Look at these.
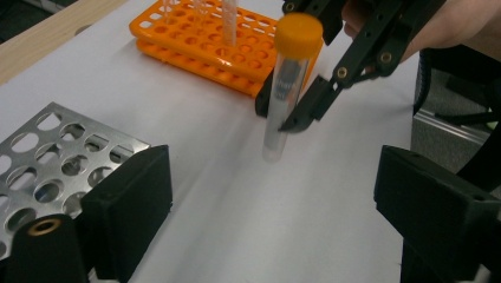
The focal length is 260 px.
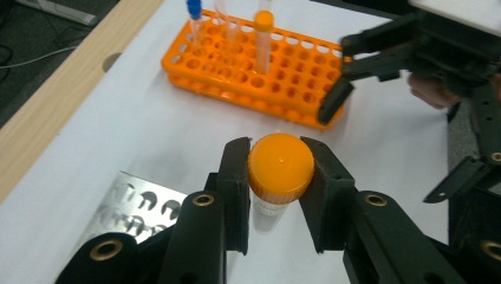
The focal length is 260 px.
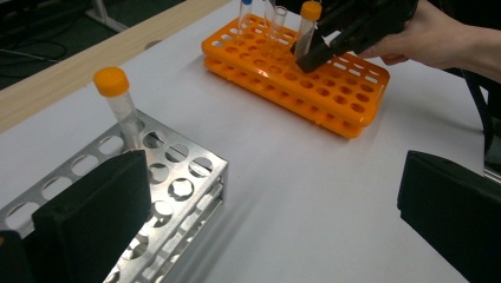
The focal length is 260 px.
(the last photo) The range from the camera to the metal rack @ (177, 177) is 19.3 cm.
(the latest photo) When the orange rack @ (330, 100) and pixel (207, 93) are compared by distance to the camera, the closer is the orange rack @ (330, 100).
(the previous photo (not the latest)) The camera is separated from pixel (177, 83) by 35.9 cm.
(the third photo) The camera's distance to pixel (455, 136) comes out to 36.0 cm.
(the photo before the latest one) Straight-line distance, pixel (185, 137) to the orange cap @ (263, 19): 17.6 cm.
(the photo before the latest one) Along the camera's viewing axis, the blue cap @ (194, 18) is 28.6 cm out.
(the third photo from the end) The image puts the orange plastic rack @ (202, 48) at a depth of 32.9 cm.
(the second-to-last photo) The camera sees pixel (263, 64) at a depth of 31.5 cm.
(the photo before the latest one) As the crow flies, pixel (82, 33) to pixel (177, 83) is 133.0 cm.
